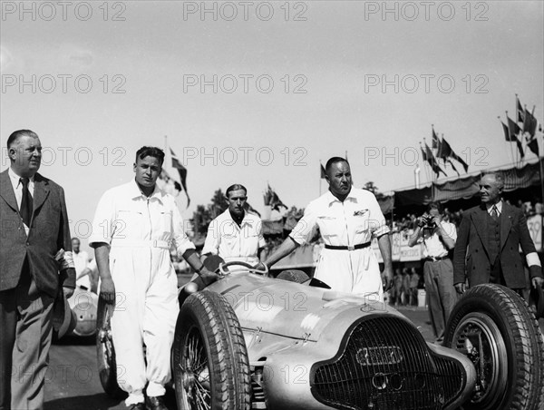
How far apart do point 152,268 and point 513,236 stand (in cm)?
386

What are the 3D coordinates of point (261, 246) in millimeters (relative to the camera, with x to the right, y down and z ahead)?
(-138, 544, 9055)

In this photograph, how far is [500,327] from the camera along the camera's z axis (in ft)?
14.8

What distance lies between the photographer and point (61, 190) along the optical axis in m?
5.30

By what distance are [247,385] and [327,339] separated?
531 mm

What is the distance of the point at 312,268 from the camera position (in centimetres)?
2698

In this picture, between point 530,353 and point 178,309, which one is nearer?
point 530,353

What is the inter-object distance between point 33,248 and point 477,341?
320 cm

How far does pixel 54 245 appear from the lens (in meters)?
5.14

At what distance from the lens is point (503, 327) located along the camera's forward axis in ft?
14.6

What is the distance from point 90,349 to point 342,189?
5604 mm

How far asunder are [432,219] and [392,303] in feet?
52.6

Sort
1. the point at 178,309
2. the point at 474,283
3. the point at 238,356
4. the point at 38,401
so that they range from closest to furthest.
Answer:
the point at 238,356 → the point at 38,401 → the point at 178,309 → the point at 474,283

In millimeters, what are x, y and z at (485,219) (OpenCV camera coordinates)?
(2277, 160, 7320)

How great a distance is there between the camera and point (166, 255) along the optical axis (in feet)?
19.3

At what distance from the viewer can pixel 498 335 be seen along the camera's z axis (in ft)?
14.8

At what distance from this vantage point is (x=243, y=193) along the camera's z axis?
852cm

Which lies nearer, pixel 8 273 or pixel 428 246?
pixel 8 273

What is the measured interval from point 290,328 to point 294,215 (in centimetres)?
2185

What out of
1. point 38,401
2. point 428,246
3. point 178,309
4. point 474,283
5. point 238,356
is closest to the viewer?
point 238,356

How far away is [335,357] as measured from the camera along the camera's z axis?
3.81 meters

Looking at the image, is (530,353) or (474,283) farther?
(474,283)

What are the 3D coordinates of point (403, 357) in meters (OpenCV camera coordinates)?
(0.75, 0.87, 3.91)
